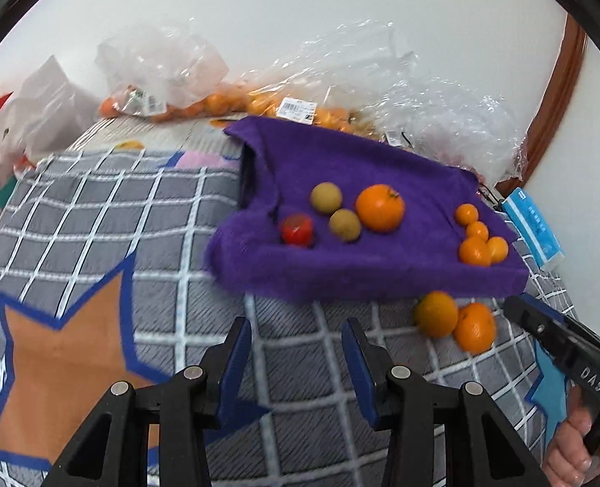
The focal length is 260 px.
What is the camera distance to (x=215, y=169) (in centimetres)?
23.3

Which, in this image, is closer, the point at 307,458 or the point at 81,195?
the point at 307,458

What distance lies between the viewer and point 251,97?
1.151 ft

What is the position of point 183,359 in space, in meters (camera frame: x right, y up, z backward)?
(-0.060, -0.059, -0.112)

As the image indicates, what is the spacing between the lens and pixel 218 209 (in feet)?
0.620

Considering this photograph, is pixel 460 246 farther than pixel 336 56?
No

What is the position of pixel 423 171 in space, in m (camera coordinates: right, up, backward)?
(0.181, 0.108, -0.334)

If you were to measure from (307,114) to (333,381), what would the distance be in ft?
1.141

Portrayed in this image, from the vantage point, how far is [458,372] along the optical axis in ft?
0.479

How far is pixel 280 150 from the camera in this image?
271mm

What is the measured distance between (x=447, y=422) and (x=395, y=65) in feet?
1.621

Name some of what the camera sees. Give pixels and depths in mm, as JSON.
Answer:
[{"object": "purple towel", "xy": [384, 270], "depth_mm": 154}]

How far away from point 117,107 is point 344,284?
37.7cm

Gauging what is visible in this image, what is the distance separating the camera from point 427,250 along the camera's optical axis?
0.227m

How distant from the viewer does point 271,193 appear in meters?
0.201

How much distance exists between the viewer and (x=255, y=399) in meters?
0.107

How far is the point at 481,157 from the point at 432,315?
47.9cm

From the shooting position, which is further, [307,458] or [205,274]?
[205,274]
